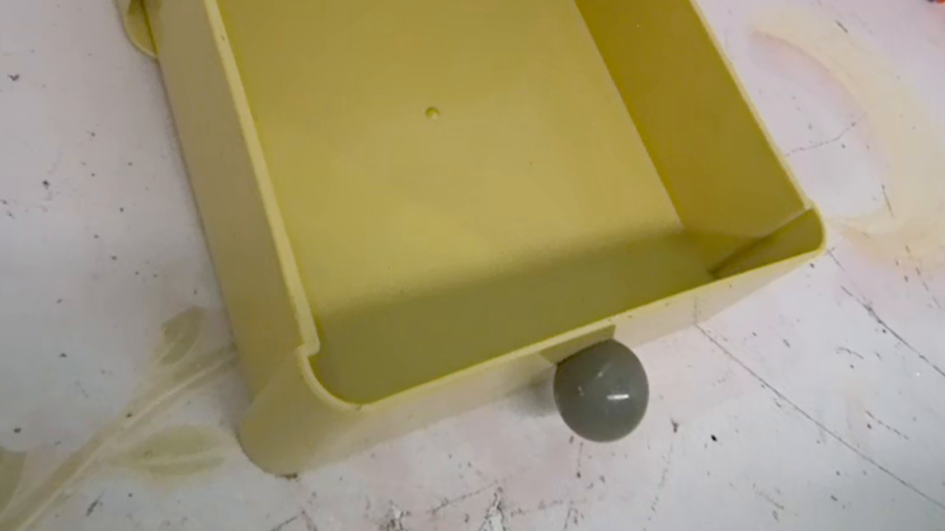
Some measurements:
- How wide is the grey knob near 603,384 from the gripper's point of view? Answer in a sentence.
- The real width of the grey knob near 603,384 is roughly 0.027 m.
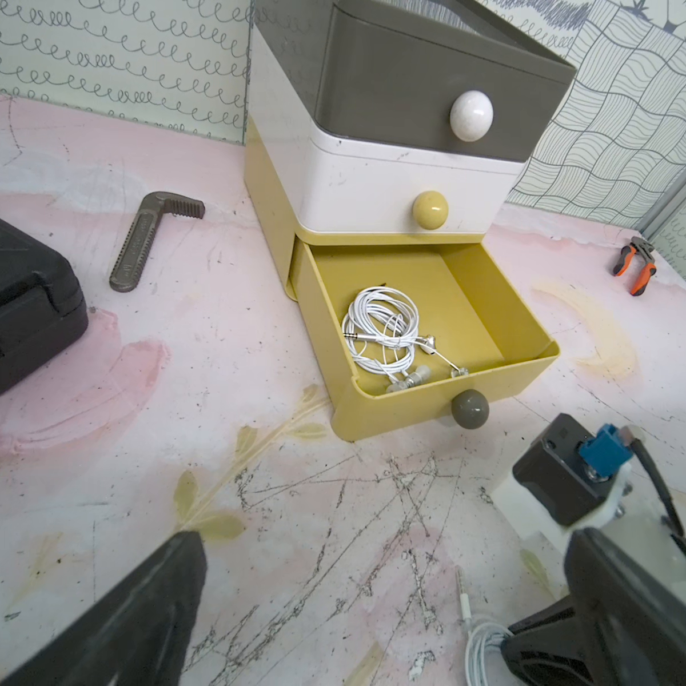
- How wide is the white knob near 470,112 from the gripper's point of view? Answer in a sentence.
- The real width of the white knob near 470,112 is roughly 0.028 m.
